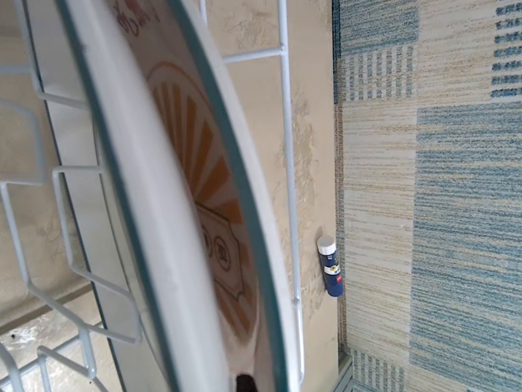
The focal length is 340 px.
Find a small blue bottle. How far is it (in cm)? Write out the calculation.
Position in the image: (325, 243)
Edge pixels: (325, 235), (336, 297)
Span in pixels = √((336 − 325)² + (297 − 235)²) = 63 px
Real span ≈ 9.9 cm
Depth = focal length × real span ÷ span in pixels = 340 × 9.9 ÷ 63 = 53.4 cm
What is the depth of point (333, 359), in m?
0.59
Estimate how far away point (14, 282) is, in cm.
19.7
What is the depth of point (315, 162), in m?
0.47
